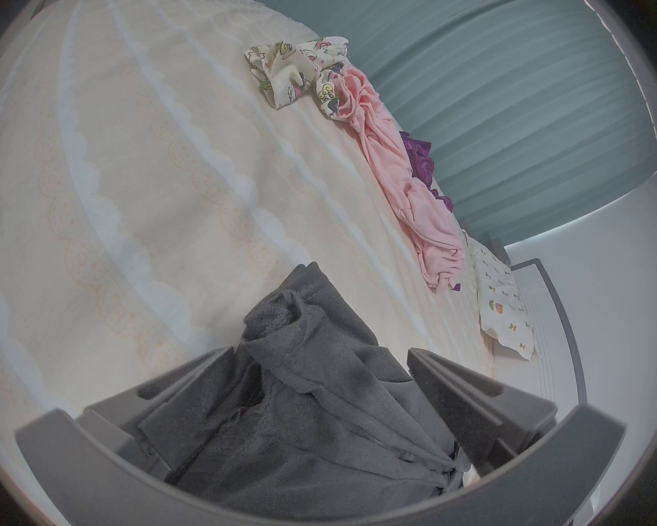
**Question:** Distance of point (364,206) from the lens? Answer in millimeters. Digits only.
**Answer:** 220

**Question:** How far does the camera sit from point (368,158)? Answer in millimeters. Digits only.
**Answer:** 279

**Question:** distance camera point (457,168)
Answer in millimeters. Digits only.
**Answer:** 1121

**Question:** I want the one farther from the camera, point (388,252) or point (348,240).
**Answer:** point (388,252)

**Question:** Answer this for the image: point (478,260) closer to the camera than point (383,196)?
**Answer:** No.

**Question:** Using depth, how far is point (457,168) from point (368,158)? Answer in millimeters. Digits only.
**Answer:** 1309

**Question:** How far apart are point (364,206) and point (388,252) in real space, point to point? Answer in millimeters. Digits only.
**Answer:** 63

